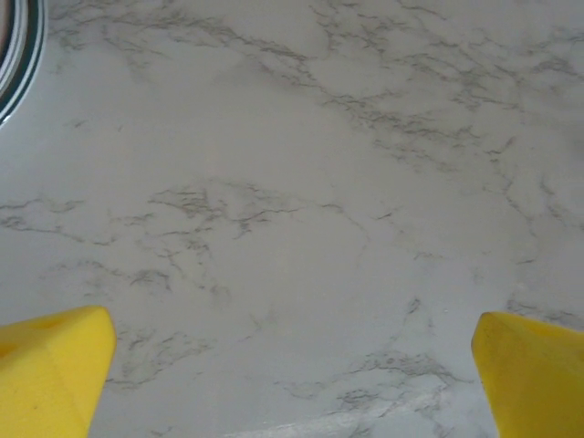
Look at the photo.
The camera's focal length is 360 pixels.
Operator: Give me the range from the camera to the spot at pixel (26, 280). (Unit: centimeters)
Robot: Approximately 22 cm.
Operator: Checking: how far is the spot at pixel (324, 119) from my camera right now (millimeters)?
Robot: Around 259 mm.
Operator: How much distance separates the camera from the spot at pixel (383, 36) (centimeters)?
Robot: Looks like 27 cm.
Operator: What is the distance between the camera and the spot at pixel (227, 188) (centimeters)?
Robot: Looks like 24 cm.
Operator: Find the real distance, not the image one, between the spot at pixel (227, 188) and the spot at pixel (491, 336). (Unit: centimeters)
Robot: About 19 cm, straight-line.
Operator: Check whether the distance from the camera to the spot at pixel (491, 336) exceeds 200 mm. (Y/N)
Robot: N
